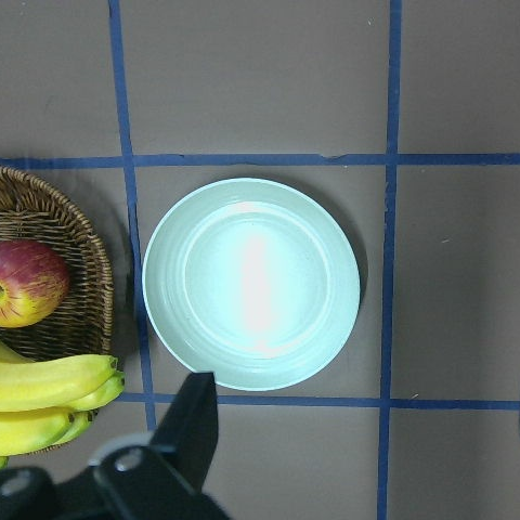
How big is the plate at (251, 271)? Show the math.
Physical size ≈ 19.5 cm
Opposite edges: (143, 284), (359, 284)
Size in pixels = 359 − 143 = 216 px
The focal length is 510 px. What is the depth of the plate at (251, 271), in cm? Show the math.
Distance from the camera = focal length × physical size / size in pixels = 510 × 19.5 / 216 = 46.0 cm
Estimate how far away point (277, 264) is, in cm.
46.7
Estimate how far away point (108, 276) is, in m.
0.446
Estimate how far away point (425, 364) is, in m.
0.490
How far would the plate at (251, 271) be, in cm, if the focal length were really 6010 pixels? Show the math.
Distance from the camera = focal length × physical size / size in pixels = 6010 × 19.5 / 216 = 542.6 cm
